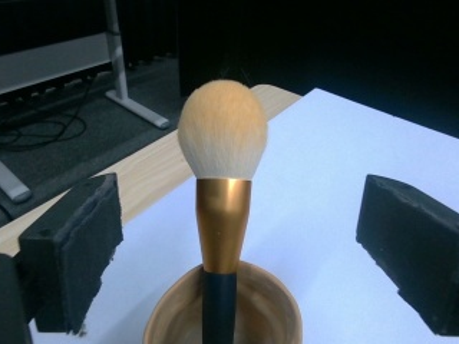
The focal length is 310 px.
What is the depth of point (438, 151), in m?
0.40
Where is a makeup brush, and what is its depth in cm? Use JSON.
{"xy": [224, 119], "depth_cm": 14.8}
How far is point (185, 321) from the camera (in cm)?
16.3
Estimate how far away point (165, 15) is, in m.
2.18
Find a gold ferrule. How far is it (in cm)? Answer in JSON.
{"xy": [221, 194], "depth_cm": 15.0}
